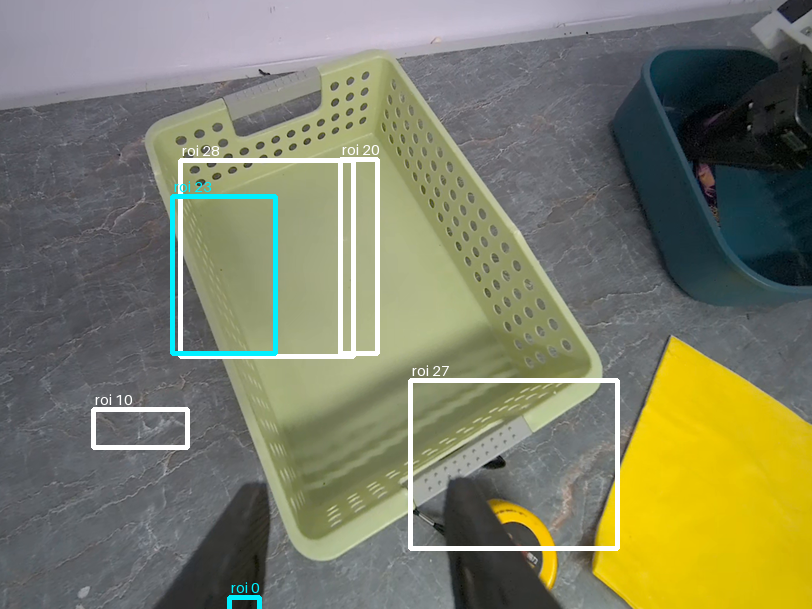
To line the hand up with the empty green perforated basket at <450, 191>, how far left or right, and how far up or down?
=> Right 0.086 meters and up 0.005 meters.
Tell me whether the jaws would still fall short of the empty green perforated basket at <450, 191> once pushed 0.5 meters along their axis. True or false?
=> False.
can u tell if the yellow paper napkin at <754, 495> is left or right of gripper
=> Right.
